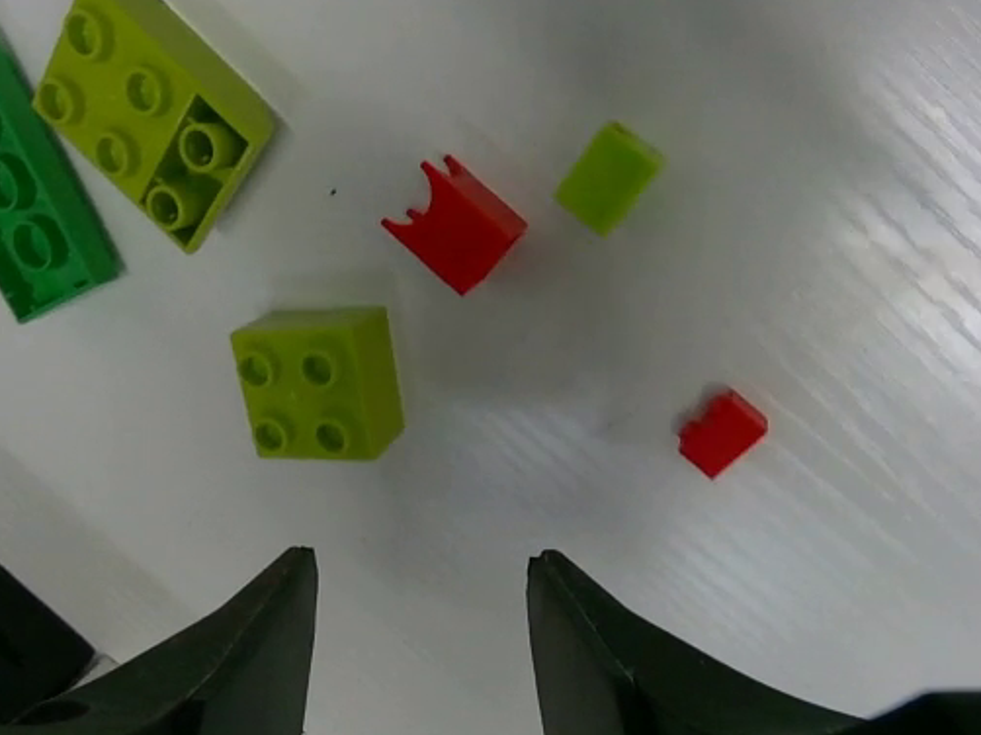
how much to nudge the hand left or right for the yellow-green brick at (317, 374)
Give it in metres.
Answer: Left 0.023 m
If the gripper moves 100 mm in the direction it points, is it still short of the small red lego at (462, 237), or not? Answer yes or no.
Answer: No
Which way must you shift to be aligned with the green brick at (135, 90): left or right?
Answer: Left
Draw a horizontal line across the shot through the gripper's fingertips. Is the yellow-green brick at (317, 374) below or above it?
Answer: Above
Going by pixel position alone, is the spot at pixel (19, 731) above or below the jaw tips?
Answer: Below
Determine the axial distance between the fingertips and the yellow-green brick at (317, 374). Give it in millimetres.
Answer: 44 mm
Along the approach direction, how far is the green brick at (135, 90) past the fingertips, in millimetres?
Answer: 78 mm
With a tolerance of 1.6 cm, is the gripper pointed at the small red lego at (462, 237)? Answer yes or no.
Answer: No
